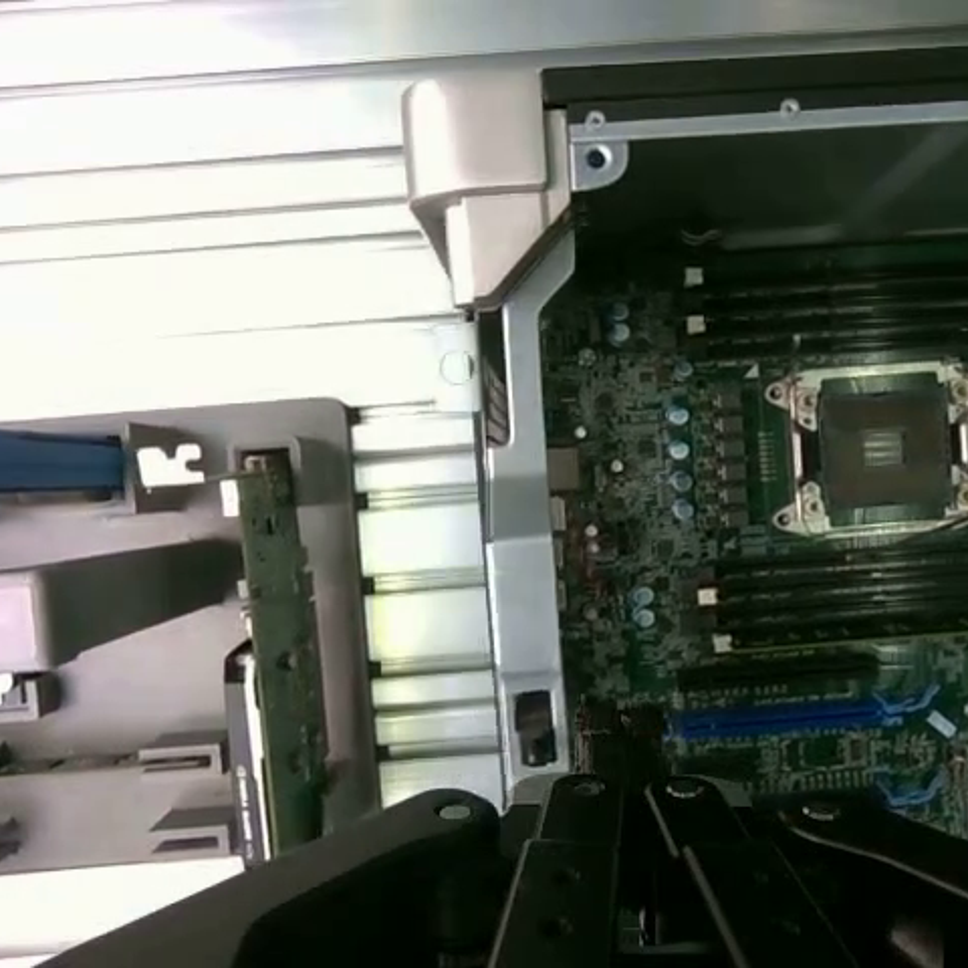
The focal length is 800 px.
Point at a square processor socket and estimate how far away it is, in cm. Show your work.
Pixel: (872, 428)
Opposite edges: (791, 453), (958, 442)
Apparent size = √((958 - 791)² + (453 - 442)²) = 167 px
True size ≈ 7.6 cm
Distance from the camera = focal length × true size / apparent size = 800 × 7.6 / 167 = 36.4 cm
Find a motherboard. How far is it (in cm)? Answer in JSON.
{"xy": [872, 495], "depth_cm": 35.3}
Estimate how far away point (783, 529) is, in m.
0.35
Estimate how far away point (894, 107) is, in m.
0.20
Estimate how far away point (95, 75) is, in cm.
36.3
